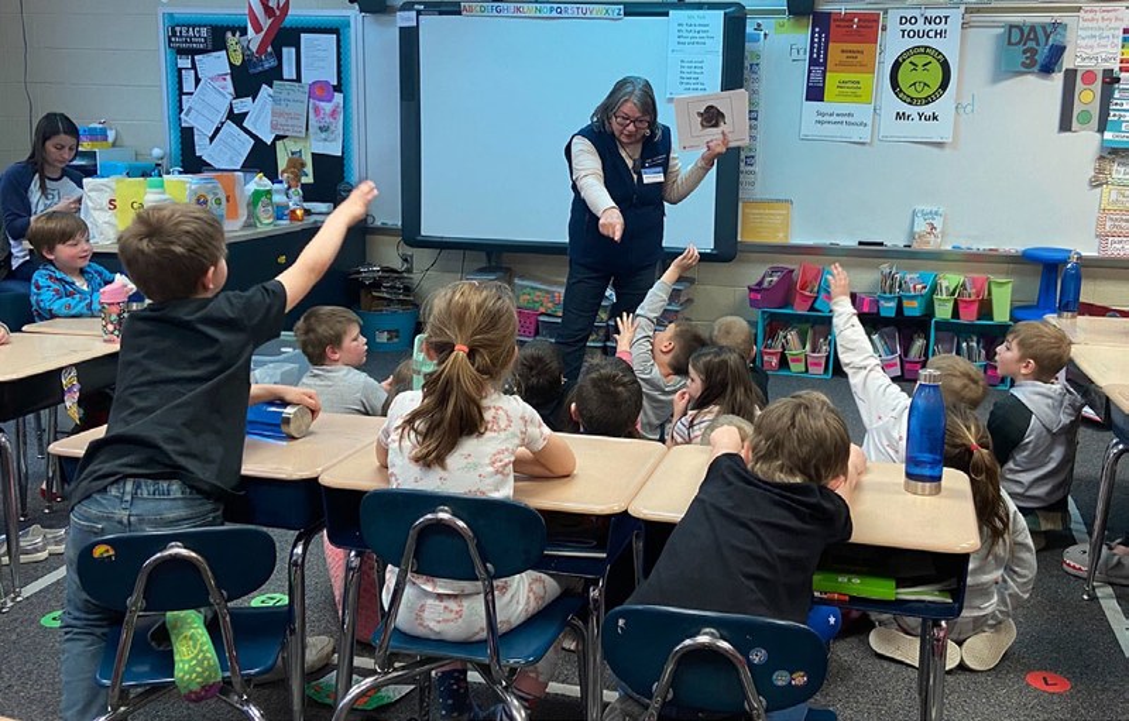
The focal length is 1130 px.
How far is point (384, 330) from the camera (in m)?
6.363
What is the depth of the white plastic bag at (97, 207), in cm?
485.2
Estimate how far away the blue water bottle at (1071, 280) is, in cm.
410.5
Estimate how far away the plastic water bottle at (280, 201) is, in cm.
613.3
